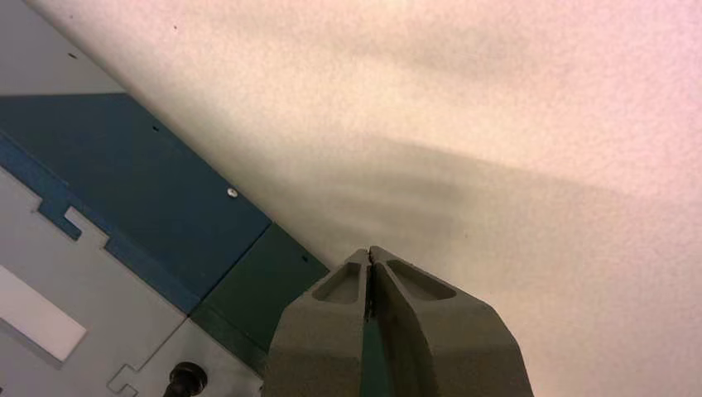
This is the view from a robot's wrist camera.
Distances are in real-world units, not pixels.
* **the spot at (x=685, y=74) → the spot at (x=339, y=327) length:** 191 mm
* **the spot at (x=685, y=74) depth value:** 155 mm
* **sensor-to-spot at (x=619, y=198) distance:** 175 mm
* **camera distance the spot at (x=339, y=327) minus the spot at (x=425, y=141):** -104 mm
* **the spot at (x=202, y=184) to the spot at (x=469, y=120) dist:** 134 mm
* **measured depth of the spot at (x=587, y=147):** 170 mm
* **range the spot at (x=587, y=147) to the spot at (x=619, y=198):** 32 mm
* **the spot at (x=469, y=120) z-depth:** 173 mm
